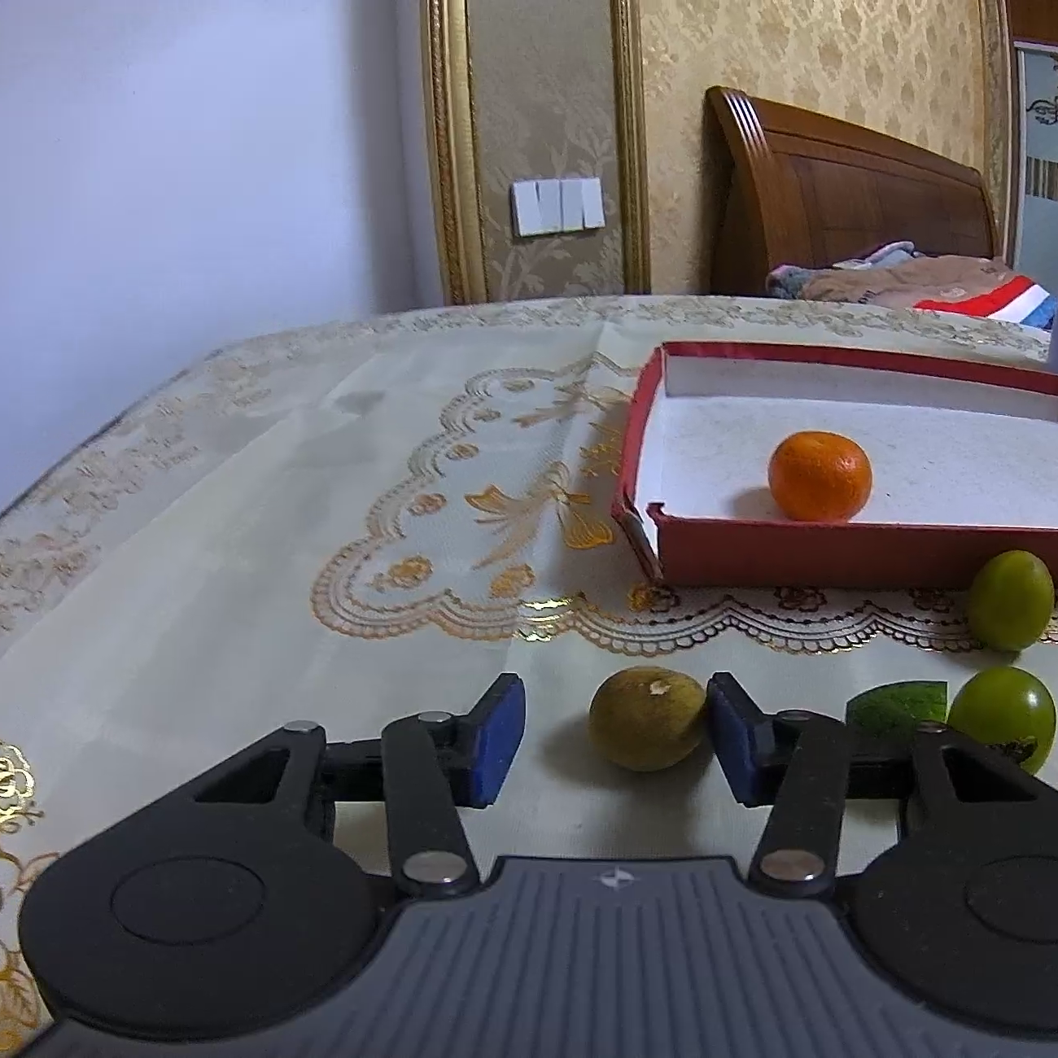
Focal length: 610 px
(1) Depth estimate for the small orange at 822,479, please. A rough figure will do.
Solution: Approx. 230 mm
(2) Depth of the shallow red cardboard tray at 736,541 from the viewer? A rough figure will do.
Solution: Approx. 196 mm
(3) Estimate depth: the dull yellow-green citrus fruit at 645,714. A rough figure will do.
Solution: Approx. 137 mm
